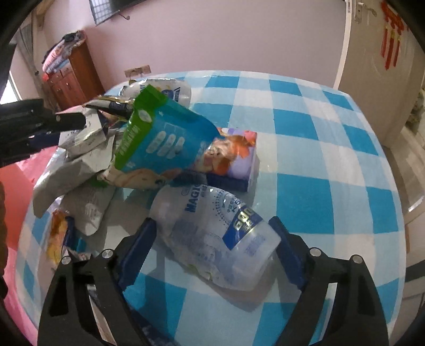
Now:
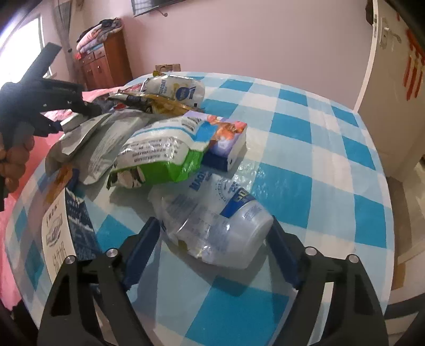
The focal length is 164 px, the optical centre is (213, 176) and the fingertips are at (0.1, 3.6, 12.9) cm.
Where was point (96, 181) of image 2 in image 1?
[97, 230]
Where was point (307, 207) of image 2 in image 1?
[330, 212]
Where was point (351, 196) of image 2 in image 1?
[363, 189]
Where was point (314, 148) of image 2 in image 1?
[322, 145]
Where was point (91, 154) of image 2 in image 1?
[83, 196]
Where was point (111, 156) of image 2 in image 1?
[107, 194]
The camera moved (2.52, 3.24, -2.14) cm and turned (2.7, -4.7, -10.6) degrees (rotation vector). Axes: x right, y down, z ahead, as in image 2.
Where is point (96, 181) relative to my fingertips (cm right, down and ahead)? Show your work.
Same point in image 1: (97, 230)
Lens distortion: too large to triangulate
Depth by eye ≈ 15.8 cm
Right of the camera ≈ -14.0 cm
Down from the camera ≈ 0.6 cm
From the fingertips = (right, down, depth) - fingertips = (-14.0, 0.6, 15.8) - (0.1, 3.6, 12.9) = (-14.1, -3.0, 2.9) cm
Would closing now pinch that exact spot? no
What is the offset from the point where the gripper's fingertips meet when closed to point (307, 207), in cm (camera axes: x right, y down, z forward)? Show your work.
Same point in image 1: (330, 212)
Lens distortion: too large to triangulate
Depth by eye ≈ 13.7 cm
Right of the camera ≈ 8.9 cm
Down from the camera ≈ 3.0 cm
From the fingertips = (right, down, depth) - fingertips = (8.9, 3.0, 13.7) - (0.1, 3.6, 12.9) = (8.8, -0.6, 0.8) cm
Would closing now pinch that exact spot? no
